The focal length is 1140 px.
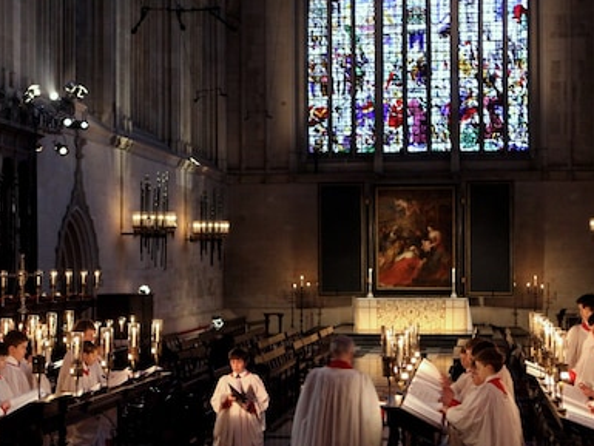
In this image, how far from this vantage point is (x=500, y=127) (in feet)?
118

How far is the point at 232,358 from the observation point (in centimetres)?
1225

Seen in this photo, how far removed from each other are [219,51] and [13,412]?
28.4m

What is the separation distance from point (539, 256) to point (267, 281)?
8.46 meters

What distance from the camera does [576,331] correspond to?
1551cm

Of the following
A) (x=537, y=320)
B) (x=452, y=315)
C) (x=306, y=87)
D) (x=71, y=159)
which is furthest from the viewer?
(x=306, y=87)

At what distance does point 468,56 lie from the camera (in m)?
36.2

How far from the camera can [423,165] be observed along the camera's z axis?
36037mm

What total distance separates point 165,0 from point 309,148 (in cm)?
790

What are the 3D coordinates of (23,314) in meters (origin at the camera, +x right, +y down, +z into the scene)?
(-4.02, 1.34, 16.72)

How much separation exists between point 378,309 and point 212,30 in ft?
34.6

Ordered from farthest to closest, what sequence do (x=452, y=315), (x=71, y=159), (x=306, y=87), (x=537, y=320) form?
(x=306, y=87)
(x=452, y=315)
(x=71, y=159)
(x=537, y=320)

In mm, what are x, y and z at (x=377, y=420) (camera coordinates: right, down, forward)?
(634, 1562, 9019)

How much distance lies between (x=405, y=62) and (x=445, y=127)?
7.93ft

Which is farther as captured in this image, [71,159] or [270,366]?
[71,159]

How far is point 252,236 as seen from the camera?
119 ft

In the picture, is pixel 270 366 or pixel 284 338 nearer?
pixel 270 366

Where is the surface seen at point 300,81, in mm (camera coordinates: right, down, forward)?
(96, -4526, 36609)

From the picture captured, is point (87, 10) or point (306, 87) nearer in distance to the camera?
point (87, 10)

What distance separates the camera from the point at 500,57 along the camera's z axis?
36.2 metres

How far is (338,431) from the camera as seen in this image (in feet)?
29.5

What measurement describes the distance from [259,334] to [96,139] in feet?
20.7

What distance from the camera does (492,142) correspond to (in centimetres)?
3604
